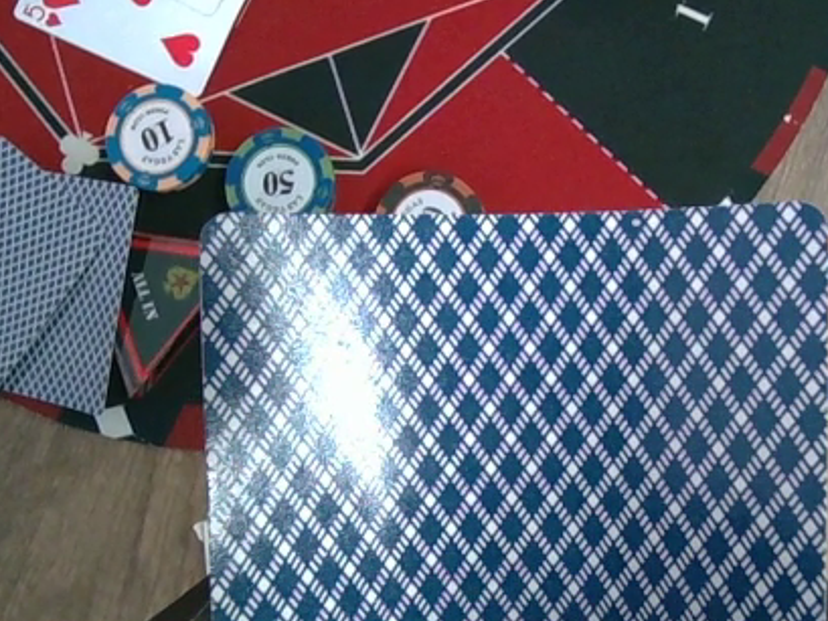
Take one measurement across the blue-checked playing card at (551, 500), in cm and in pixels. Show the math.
Real size: about 5.6 cm
Edges: (211, 500), (824, 500)
Size in pixels = 824 - 211 = 613 px
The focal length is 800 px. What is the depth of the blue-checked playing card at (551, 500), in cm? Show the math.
Depth = focal length * real size / size in pixels = 800 * 5.6 / 613 = 7.3 cm
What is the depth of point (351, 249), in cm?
7.5
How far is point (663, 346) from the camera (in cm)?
7.2
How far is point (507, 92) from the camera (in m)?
0.295
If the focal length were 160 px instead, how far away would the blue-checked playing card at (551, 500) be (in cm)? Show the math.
Depth = focal length * real size / size in pixels = 160 * 5.6 / 613 = 1.5 cm
